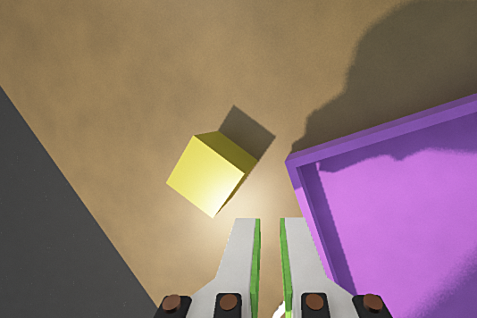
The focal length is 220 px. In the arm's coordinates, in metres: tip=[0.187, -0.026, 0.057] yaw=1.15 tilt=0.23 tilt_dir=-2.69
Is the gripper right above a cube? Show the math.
Cube: at (211, 171)
Where the gripper would land: (283, 191)
Offset right in the image: about -0.036 m
Offset up in the image: about 0.021 m
Image right, in the arm's axes = (cos(yaw), sin(yaw)) = (cos(1.15), sin(1.15)) = (0.408, 0.913)
Image up, in the arm's axes = (-sin(yaw), cos(yaw)) = (-0.913, 0.408)
Move = offset right * image right + offset up * image up = -0.036 * (0.408, 0.913) + 0.021 * (-0.913, 0.408) = (-0.034, -0.024) m
Target = tip + move = (0.187, -0.026) + (-0.034, -0.024) = (0.153, -0.050) m
Distance to move = sqrt((-0.034)^2 + (-0.024)^2) = 0.042 m
Lined up (within 0.02 m)? 0.042 >= 0.02, so no
